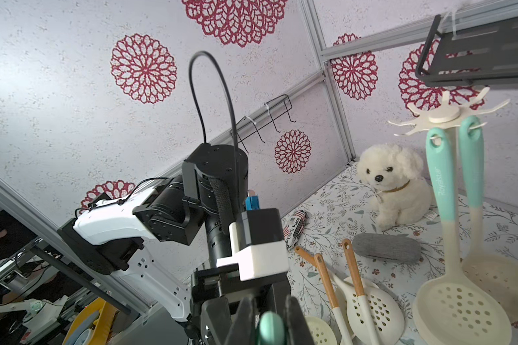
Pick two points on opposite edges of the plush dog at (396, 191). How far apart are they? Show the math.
Physical size ≈ 22.8 cm
Edges: (383, 144), (406, 224)
Apparent size = sqrt((406 - 383)^2 + (224 - 144)^2) = 83 px
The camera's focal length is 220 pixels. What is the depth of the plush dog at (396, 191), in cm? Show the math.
Distance = focal length * physical size / apparent size = 220 * 22.8 / 83 = 60.4 cm
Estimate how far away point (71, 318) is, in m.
1.035
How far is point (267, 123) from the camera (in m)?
0.820
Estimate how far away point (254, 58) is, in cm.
75.0
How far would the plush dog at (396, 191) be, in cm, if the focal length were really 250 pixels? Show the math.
Distance = focal length * physical size / apparent size = 250 * 22.8 / 83 = 68.7 cm
